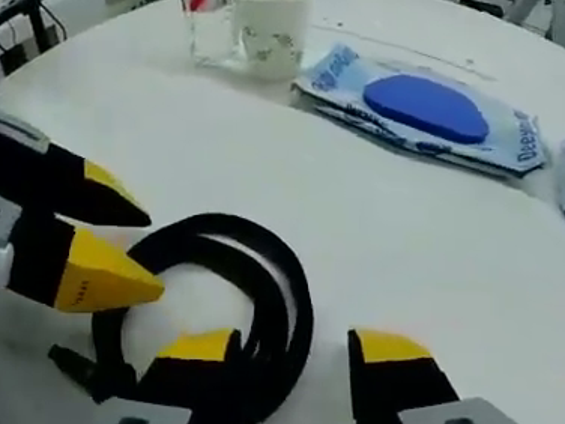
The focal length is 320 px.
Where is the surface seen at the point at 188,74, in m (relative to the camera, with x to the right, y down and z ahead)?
(-0.105, -0.151, 0.317)

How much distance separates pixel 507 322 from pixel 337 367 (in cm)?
10.0

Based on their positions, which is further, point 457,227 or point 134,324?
point 457,227

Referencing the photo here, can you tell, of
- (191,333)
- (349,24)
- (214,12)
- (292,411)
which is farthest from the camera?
(349,24)

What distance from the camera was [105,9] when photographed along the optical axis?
150.9 centimetres

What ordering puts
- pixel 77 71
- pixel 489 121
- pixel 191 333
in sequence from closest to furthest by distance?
pixel 191 333 → pixel 489 121 → pixel 77 71

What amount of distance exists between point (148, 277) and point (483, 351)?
16.6 centimetres

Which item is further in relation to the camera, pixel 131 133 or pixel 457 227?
pixel 131 133

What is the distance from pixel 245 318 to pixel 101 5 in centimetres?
220.8

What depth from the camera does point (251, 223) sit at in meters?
0.17

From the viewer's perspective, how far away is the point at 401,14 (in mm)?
514

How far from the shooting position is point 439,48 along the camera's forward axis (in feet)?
1.27

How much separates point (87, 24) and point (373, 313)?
218.4 cm

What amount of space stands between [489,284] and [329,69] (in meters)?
0.23

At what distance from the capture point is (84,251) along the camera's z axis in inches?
4.02

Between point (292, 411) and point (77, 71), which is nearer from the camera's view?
point (292, 411)

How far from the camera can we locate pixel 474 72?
0.34m

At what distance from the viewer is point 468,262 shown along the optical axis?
0.538ft

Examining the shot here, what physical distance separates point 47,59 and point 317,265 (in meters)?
0.63

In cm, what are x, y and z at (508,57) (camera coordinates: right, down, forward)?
(40.3, -26.5, 40.6)

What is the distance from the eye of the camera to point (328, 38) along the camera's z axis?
389 mm

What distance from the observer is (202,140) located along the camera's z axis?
23.7 centimetres

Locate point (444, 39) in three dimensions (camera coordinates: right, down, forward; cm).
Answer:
(27.2, -28.4, 42.5)
